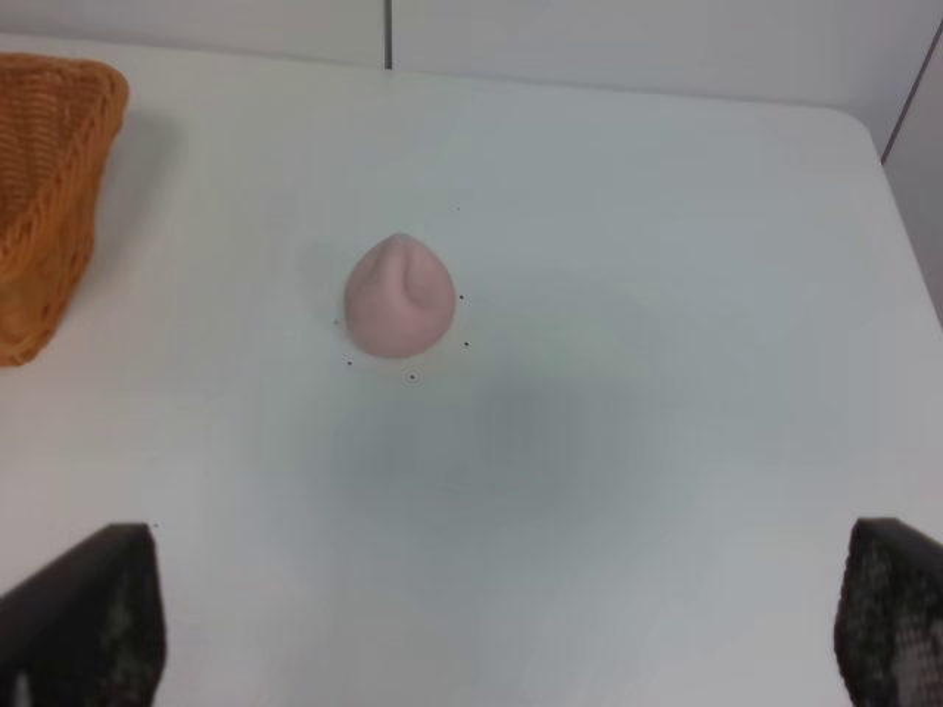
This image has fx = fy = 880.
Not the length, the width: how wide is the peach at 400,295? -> approximately 6.7 cm
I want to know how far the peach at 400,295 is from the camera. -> approximately 47.4 cm
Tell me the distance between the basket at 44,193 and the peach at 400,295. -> approximately 18.4 cm
